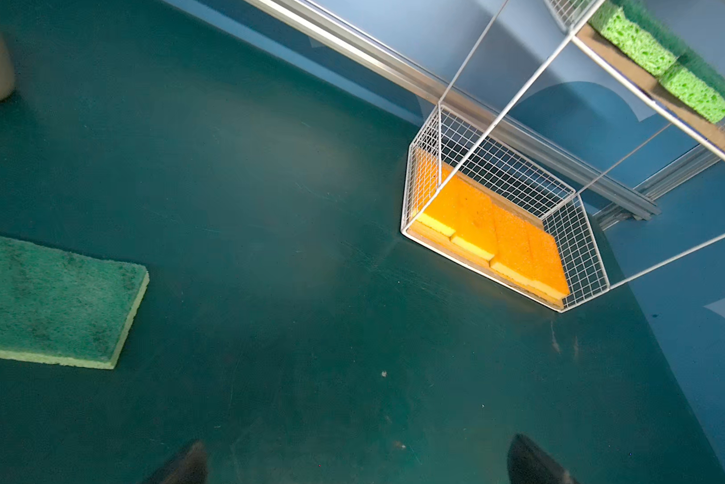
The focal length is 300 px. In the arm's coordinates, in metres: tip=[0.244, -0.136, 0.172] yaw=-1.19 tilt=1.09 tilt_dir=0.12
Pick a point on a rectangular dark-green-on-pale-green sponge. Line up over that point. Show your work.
Rectangular dark-green-on-pale-green sponge: pixel (29, 302)
Going straight down, the gripper lands at: (263, 451)
Error right in the image: about -0.162 m
Error up in the image: about 0.075 m
Image right, in the arm's axes = (cos(yaw), sin(yaw)) = (cos(-1.19), sin(-1.19)) = (0.372, -0.928)
Image up, in the arm's axes = (-sin(yaw), cos(yaw)) = (0.928, 0.372)
Move = error right * image right + error up * image up = -0.162 * (0.372, -0.928) + 0.075 * (0.928, 0.372) = (0.009, 0.178) m
Goal = tip + move = (0.244, -0.136) + (0.009, 0.178) = (0.253, 0.042) m
Length of the move = sqrt(0.009^2 + 0.178^2) = 0.178 m
Lined up already (within 0.02 m)? 0.178 >= 0.02, so no
